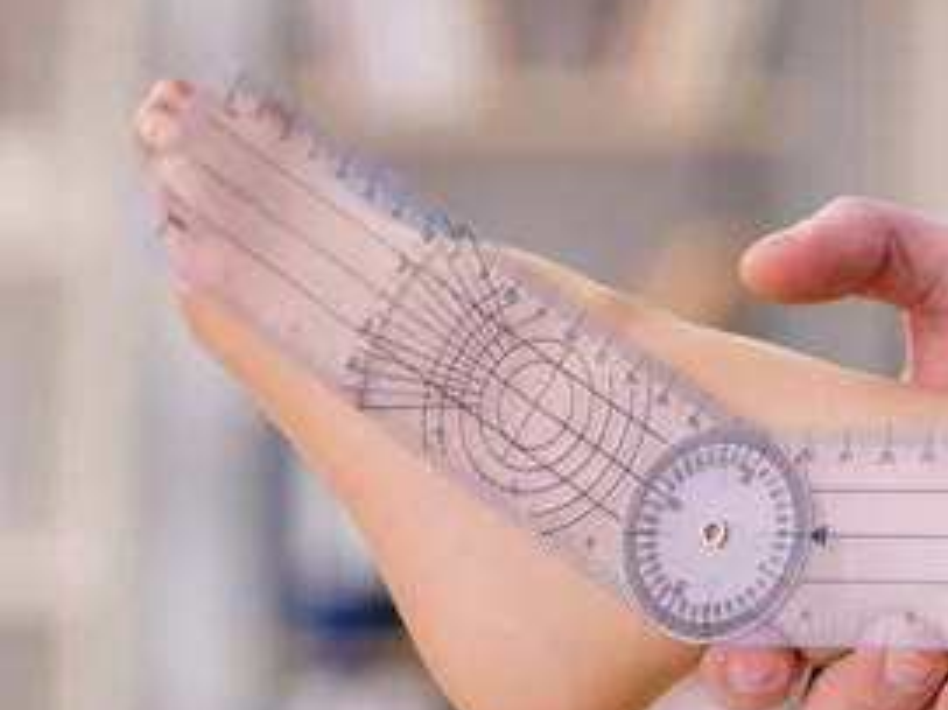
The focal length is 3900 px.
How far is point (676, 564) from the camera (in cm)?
87.0
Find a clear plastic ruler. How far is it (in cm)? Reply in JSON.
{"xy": [627, 414], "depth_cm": 87.5}
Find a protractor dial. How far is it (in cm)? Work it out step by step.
Pixel: (718, 536)
Edge pixels: (680, 638), (753, 431)
Apparent size = sqrt((753 - 680)**2 + (638 - 431)**2) = 219 px
True size ~ 4.9 cm
Distance from the camera = focal length * true size / apparent size = 3900 * 4.9 / 219 = 87.3 cm
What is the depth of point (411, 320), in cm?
89.7
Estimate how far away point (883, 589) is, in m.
0.856
